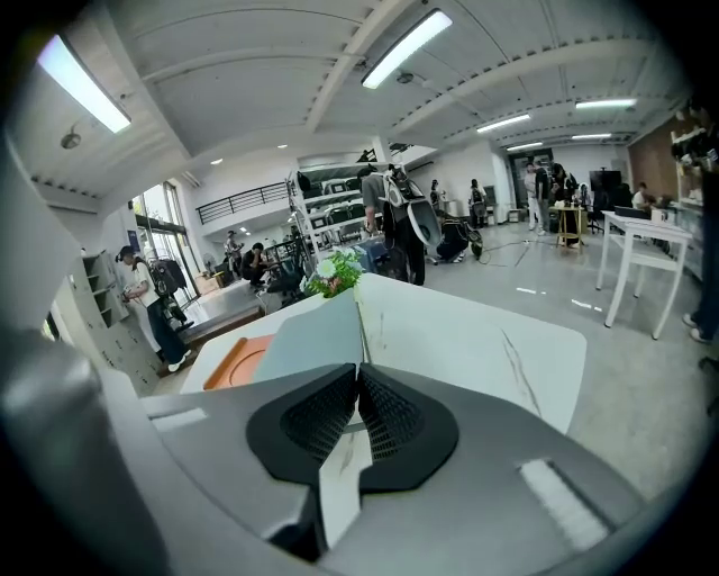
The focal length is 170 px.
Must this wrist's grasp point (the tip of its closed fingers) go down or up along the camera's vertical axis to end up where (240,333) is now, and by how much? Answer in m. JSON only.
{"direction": "down", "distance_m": 0.119}

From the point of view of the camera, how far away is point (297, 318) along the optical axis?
0.941 ft

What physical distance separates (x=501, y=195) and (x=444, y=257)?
11.853 ft

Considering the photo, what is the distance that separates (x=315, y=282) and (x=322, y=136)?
333.6cm

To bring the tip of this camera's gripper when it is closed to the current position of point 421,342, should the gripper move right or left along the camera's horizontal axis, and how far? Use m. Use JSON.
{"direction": "right", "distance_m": 0.116}

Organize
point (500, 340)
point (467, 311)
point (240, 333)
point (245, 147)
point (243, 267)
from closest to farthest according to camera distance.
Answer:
point (500, 340), point (467, 311), point (240, 333), point (245, 147), point (243, 267)

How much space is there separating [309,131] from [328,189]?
1273 millimetres

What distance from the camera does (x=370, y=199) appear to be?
5.231 feet

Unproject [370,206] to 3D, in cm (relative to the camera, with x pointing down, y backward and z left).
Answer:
(-75.8, -162.0, -10.4)

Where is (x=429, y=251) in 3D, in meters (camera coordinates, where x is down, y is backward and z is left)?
(-0.551, -2.913, -1.262)

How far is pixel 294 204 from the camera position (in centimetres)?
245.1

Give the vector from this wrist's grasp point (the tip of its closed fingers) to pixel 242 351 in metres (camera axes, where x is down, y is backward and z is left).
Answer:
(0.075, -0.156, 0.209)

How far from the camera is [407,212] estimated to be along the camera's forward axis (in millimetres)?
1485

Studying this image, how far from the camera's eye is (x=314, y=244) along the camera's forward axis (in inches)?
87.76

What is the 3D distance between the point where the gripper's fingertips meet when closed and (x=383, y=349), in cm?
20.4

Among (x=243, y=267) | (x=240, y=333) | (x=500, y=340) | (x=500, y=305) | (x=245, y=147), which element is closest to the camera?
(x=500, y=340)

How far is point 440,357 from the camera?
0.776ft

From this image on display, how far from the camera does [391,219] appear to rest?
5.286 feet

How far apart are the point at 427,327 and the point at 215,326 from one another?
116.79 inches

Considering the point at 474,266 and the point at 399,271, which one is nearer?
the point at 399,271

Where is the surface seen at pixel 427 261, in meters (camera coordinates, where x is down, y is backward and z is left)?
(-0.354, -2.822, -1.176)

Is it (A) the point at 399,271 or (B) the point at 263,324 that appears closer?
(B) the point at 263,324

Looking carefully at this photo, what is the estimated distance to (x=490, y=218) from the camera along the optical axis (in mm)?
4184

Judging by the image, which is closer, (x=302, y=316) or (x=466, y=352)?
(x=466, y=352)

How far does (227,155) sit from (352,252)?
304.0 cm

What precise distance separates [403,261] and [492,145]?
501.6cm

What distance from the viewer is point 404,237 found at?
5.280 feet
